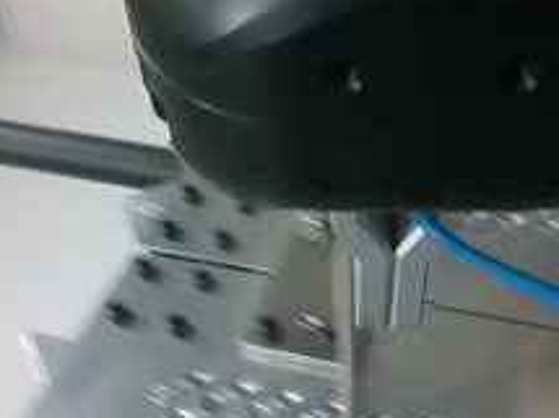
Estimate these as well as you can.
Of the two, the point at (154,341) and the point at (87,271), the farther is the point at (87,271).
Of the point at (243,255) and the point at (417,377), the one in front from the camera's view is the point at (417,377).
As far as I can tell, the point at (471,307) is 0.361 meters from the camera.
The segment joining the point at (471,307) and the point at (167,234) has a length of 0.157 meters.
The point at (167,234) appears at a camera distance of 0.408 meters.
The camera sees the point at (219,315) at a depth of 0.367 meters.
